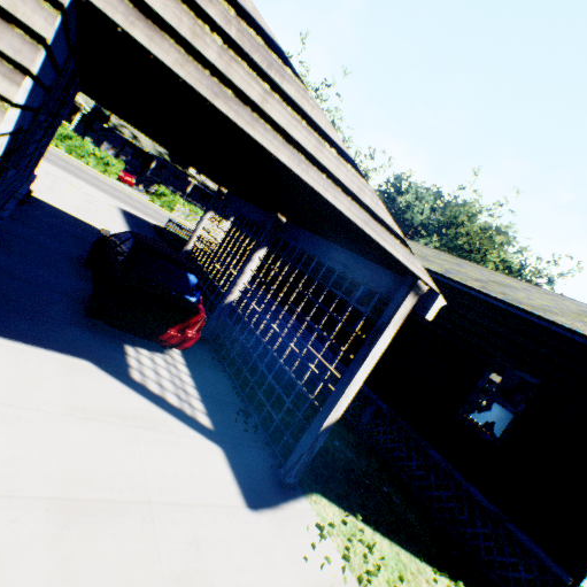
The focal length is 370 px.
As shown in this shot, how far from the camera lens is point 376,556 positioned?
5.17 metres

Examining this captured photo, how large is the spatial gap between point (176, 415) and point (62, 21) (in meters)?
4.84

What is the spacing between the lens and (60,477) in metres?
3.70

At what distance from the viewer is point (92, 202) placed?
61.3 feet

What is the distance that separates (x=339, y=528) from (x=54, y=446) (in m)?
3.92

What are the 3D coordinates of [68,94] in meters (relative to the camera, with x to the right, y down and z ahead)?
(-4.00, -3.55, 7.00)

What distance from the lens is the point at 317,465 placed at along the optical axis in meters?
6.70

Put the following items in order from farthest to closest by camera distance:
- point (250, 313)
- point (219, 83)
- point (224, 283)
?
point (224, 283), point (250, 313), point (219, 83)

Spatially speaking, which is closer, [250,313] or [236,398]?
[236,398]

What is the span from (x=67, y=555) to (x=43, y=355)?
308cm

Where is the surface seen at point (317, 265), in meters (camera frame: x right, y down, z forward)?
(0.97, -1.02, 13.91)

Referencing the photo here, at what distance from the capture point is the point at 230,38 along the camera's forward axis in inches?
117

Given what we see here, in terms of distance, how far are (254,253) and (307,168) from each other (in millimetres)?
5704

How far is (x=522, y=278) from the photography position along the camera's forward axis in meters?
59.2

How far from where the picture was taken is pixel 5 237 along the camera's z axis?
8.55m

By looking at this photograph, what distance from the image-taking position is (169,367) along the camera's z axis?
7119 millimetres

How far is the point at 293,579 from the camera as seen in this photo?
13.1 feet

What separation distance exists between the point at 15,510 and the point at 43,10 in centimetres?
373

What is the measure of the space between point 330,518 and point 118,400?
355 cm

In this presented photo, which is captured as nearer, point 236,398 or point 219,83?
point 219,83

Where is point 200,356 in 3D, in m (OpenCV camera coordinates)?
(-2.06, 1.44, 8.42)

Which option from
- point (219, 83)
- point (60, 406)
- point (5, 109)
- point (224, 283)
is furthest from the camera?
point (224, 283)

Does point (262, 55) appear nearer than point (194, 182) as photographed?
Yes
